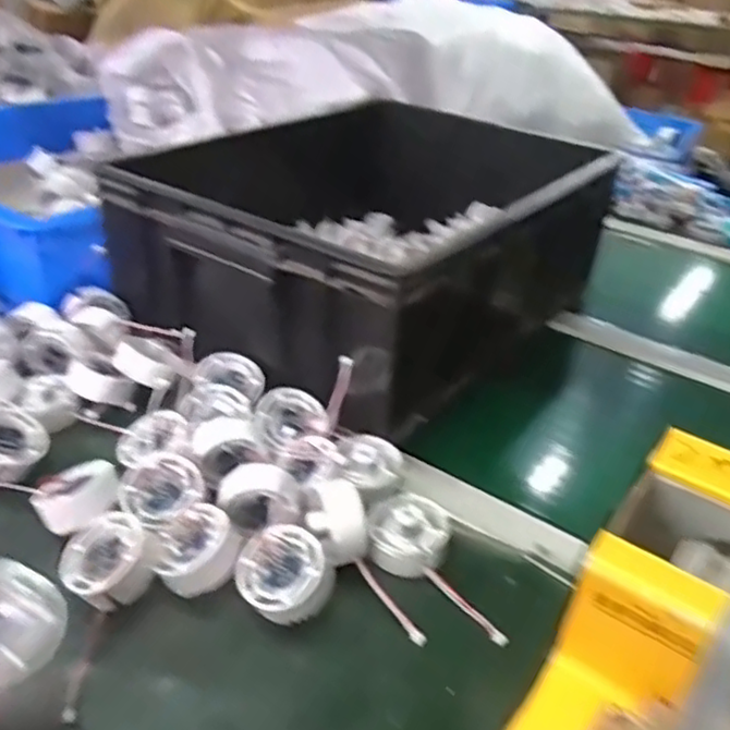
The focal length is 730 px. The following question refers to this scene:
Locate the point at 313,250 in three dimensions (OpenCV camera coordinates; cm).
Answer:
(-3.9, -8.6, 54.5)

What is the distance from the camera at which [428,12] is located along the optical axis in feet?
3.66

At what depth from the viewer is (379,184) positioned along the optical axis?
3.152 ft

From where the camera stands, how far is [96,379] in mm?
625

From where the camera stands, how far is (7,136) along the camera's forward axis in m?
1.05

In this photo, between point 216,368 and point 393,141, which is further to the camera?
point 393,141

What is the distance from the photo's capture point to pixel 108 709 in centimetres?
40.7

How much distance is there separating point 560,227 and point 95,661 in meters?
0.56

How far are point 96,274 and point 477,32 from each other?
0.77 meters

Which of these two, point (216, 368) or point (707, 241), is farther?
point (707, 241)

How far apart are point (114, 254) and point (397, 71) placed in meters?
0.51

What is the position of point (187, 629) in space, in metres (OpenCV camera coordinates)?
(-0.111, 0.166, 0.458)

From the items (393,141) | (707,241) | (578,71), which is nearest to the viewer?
(393,141)

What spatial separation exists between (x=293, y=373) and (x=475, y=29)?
2.618 ft

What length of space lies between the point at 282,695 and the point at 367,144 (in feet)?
2.25

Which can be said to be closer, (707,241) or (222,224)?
(222,224)

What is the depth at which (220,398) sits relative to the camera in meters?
0.59

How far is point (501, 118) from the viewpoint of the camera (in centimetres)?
112.0

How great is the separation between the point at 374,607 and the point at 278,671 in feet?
0.23

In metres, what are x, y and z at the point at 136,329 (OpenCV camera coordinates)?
(-0.217, -0.034, 0.692)

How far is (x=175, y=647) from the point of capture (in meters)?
0.45

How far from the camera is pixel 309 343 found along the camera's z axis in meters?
0.59

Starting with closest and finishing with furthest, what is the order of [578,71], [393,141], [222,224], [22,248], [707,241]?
[222,224], [22,248], [393,141], [707,241], [578,71]
